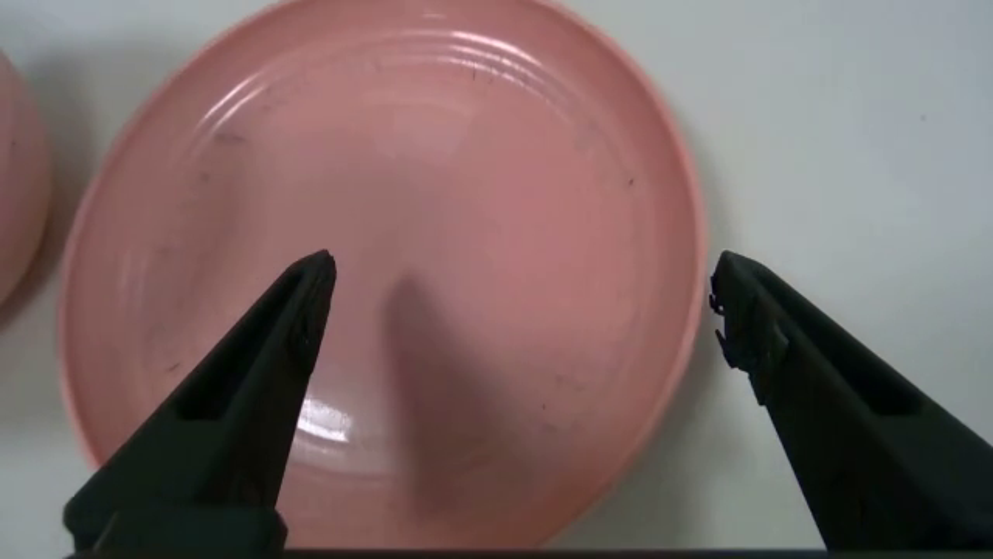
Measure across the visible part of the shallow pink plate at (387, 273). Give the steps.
Real size ≈ 16.4 cm
Endpoints: (65, 273), (703, 273)
Size in the image = 703 - 65 = 638 px
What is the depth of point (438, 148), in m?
0.145
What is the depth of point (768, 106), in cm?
13.4
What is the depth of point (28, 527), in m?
0.131
